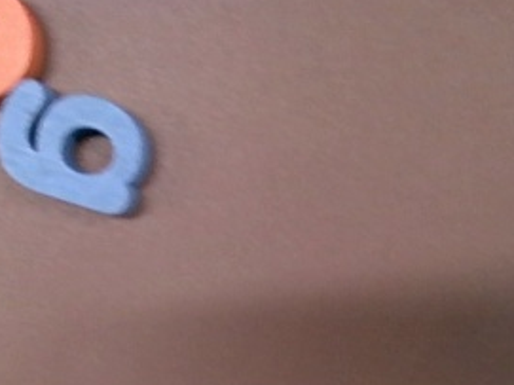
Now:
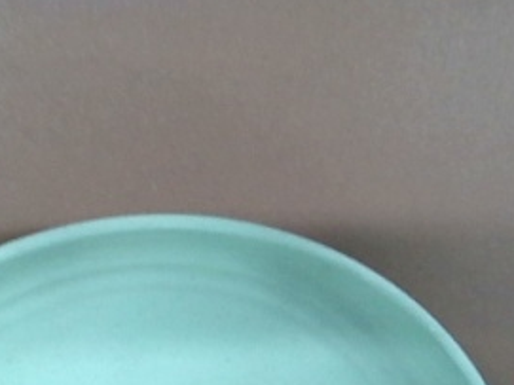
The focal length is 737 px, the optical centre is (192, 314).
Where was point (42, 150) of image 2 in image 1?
out of view
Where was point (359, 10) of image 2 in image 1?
out of view
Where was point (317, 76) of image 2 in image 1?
out of view
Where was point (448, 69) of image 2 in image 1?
out of view
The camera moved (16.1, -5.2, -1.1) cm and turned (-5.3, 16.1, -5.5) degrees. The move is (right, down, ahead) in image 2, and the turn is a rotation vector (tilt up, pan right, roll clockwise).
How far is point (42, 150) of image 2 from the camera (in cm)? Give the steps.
Same point in image 1: out of view, so can't triangulate
Depth ≈ 18.4 cm
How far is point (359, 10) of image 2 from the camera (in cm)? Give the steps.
Same point in image 1: out of view, so can't triangulate
Depth ≈ 18.9 cm
